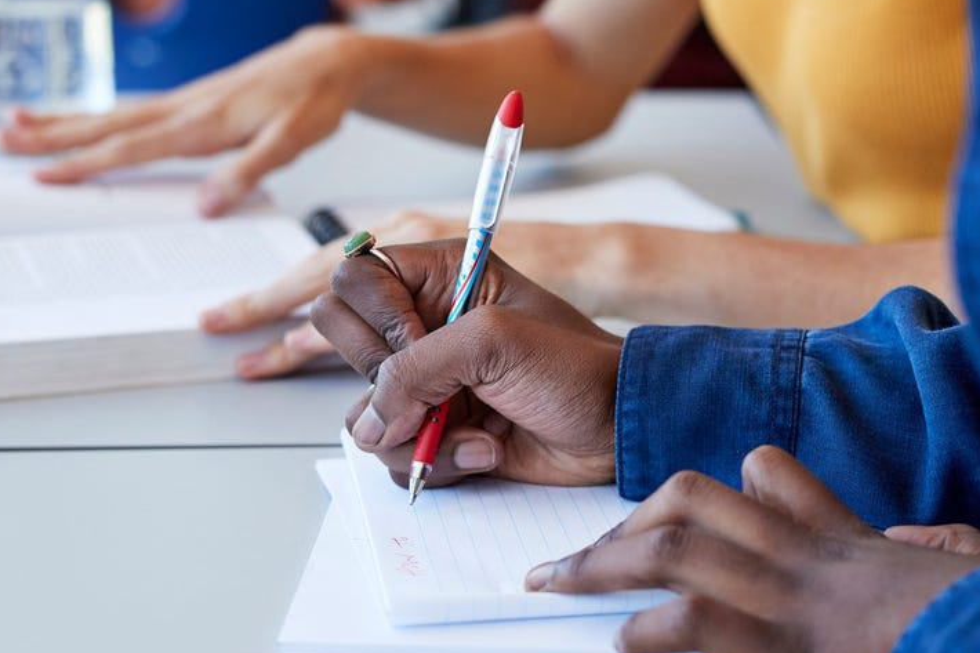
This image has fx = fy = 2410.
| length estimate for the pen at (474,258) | 13.5 centimetres |
